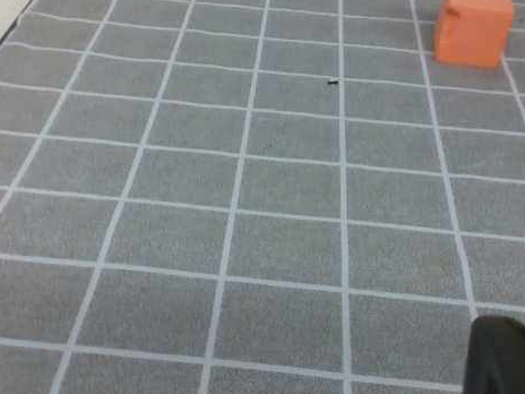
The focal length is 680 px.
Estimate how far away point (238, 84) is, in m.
0.390
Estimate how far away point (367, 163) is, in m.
0.339
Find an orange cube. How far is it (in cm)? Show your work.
Location: (474, 24)
Edges: (438, 19), (509, 28)
Span in the image = sqrt((509 - 438)^2 + (28 - 19)^2) = 72 px
True span ≈ 4.0 cm
Distance = focal length * true span / span in the image = 680 * 4.0 / 72 = 37.8 cm
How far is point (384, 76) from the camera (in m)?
0.403
